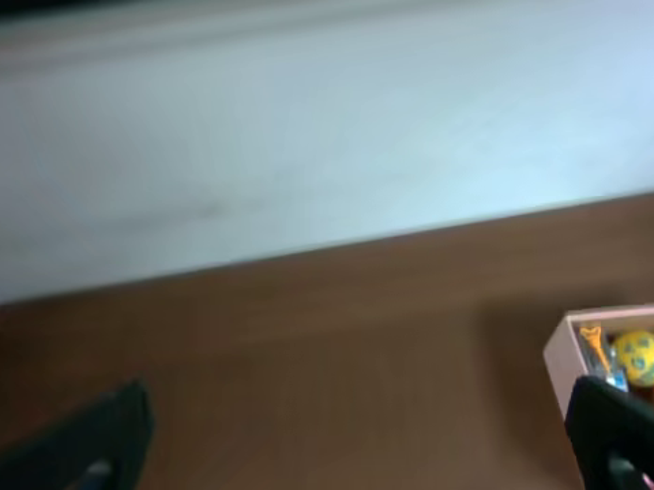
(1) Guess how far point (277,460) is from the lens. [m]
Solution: ~0.541 m
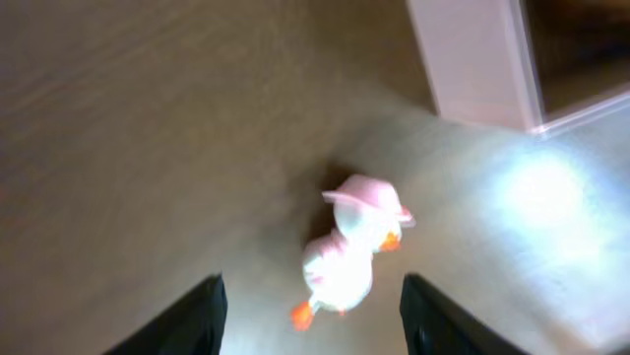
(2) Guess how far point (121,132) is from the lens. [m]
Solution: ~0.241 m
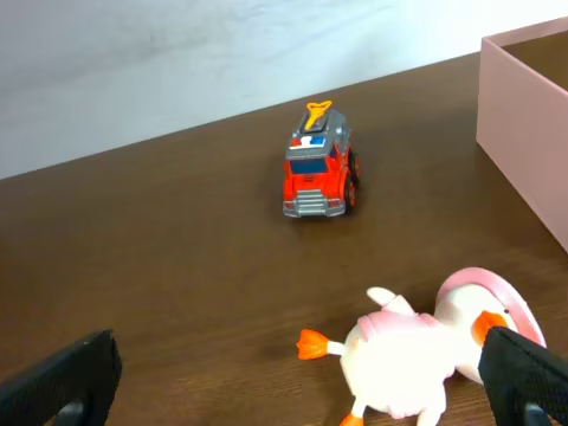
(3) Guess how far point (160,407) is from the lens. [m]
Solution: ~0.252 m
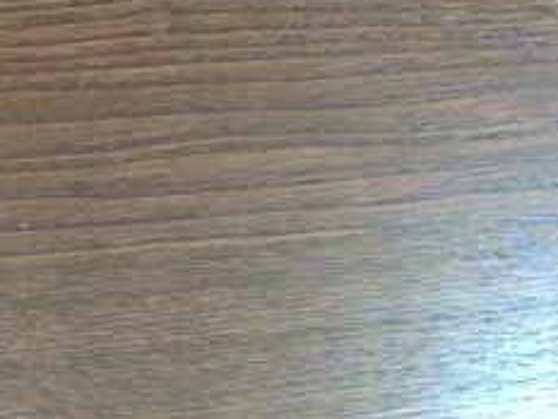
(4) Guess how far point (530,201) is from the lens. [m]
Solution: ~0.206 m
